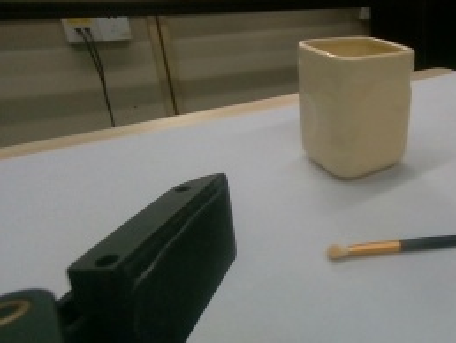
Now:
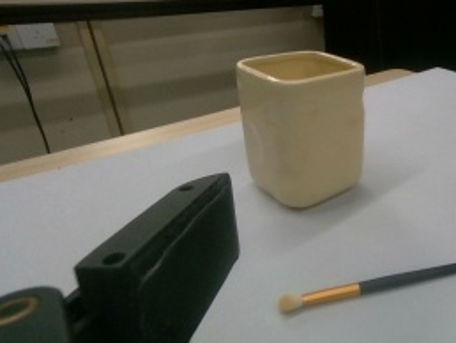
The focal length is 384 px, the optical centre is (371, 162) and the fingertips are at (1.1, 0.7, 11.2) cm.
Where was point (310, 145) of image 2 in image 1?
[360, 118]
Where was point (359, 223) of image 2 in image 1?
[401, 195]
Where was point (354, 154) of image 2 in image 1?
[400, 132]
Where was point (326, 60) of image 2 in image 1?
[378, 46]
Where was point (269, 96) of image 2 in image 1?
[327, 70]
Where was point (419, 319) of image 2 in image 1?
[454, 275]
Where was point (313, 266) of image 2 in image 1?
[358, 225]
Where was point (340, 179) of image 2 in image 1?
[385, 155]
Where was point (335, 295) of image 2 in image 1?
[377, 249]
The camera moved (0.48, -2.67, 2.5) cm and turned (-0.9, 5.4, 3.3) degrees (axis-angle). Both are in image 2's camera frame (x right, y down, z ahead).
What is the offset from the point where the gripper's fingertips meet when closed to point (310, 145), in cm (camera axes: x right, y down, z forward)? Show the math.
Match in image 1: (360, 118)
Lens distortion: small
Corrected for the turn = (360, 118) rotated by (0.9, -5.4, -3.3) degrees = (321, 113)
Shift in y = 113 - 145 = -32 px
Pixels from centre = 113 - 162 = -49 px
Depth = (focal length * move down - pixels from centre * move ahead) / shift = (384 * (-2.67) - (-49) * 2.5) / (-32) = (-1025.28 - (-122.5)) / (-32) = -902.78 / (-32) = 28.2 cm
Right of the camera = (x - centre x) * depth / focal length = (310 - 371) * 28.2 / 384 = -4.5 cm
Down from the camera = (y - centre y) * depth / focal length = (145 - 162) * 28.2 / 384 = -1.2 cm
From the fingertips = (right, down, depth) - fingertips = (-4.5, -1.2, 28.2) - (1.1, 0.7, 11.2) = (-5.6, -1.9, 17.0) cm
Would the fingertips close on that exact spot? no
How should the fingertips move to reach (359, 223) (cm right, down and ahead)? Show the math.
Match in image 1: (401, 195)
Lens distortion: small
Corrected for the turn = (401, 195) rotated by (0.9, -5.4, -3.3) degrees = (366, 188)
Shift in y = 188 - 223 = -35 px
Pixels from centre = 188 - 162 = 26 px
Depth = (focal length * move down - pixels from centre * move ahead) / shift = (384 * (-2.67) - 26 * 2.5) / (-35) = (-1025.28 - 65) / (-35) = -1090.28 / (-35) = 31.2 cm
Right of the camera = (x - centre x) * depth / focal length = (359 - 371) * 31.2 / 384 = -1.0 cm
Down from the camera = (y - centre y) * depth / focal length = (223 - 162) * 31.2 / 384 = 5.0 cm
From the fingertips = (right, down, depth) - fingertips = (-1.0, 5.0, 31.2) - (1.1, 0.7, 11.2) = (-2.1, 4.3, 20.0) cm
Would the fingertips close on that exact spot? no
